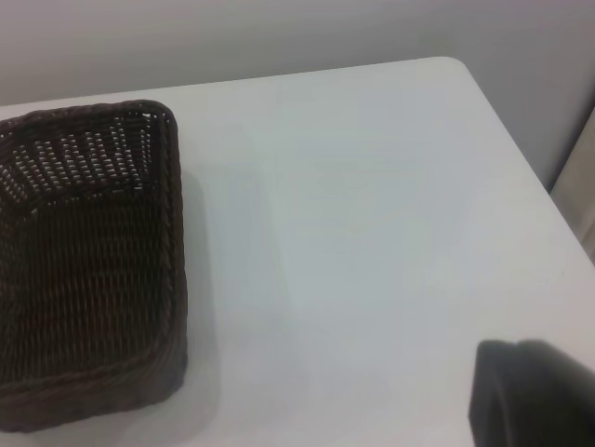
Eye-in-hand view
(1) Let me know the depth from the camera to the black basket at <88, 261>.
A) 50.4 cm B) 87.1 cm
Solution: A
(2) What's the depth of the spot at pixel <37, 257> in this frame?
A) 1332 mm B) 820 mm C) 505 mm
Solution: C
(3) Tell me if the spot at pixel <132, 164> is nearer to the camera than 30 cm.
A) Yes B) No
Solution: B
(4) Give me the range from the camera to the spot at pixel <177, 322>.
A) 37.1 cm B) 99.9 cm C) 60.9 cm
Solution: A
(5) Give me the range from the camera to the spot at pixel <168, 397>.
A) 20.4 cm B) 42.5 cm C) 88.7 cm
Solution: B
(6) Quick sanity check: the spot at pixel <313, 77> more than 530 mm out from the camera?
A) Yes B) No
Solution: A
